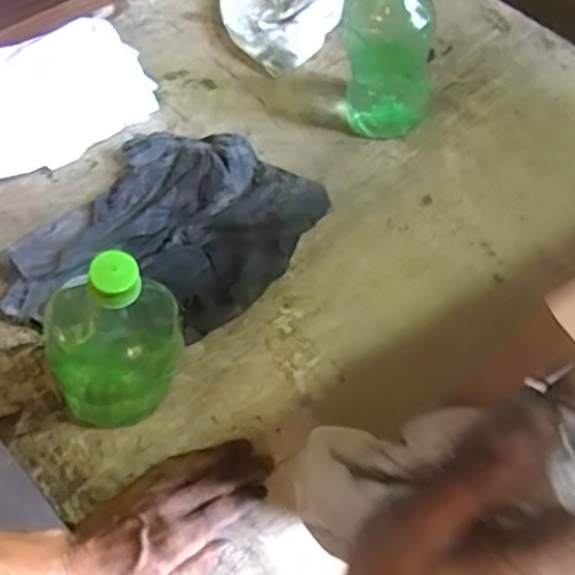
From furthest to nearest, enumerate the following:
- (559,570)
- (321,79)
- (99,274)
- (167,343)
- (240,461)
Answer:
(321,79), (240,461), (167,343), (99,274), (559,570)

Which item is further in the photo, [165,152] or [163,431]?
[165,152]

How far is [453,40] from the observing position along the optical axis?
801 millimetres

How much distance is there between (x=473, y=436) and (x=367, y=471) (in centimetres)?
6.9

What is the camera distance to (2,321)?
1.867ft

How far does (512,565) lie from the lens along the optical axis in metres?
0.225

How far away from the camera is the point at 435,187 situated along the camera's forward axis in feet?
2.241

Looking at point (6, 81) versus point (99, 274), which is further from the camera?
point (6, 81)

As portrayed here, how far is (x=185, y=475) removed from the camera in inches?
19.31

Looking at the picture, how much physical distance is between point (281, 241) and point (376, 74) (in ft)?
0.643

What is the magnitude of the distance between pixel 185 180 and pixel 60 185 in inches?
5.27

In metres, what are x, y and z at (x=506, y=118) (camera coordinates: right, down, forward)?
(0.246, -0.191, 0.743)

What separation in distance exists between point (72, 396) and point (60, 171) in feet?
0.860

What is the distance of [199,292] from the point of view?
58.4 cm

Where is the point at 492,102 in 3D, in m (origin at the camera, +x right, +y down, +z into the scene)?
(0.235, -0.213, 0.755)

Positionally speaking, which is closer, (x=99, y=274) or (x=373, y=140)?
(x=99, y=274)

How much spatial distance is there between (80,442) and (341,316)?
9.81 inches

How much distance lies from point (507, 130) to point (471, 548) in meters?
0.593

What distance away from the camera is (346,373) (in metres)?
0.573

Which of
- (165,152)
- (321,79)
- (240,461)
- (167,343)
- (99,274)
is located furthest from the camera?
(321,79)

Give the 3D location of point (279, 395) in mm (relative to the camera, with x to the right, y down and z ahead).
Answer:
(-7, 91, 559)

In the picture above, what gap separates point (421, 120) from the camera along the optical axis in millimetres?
710

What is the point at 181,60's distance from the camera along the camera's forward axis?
753 mm
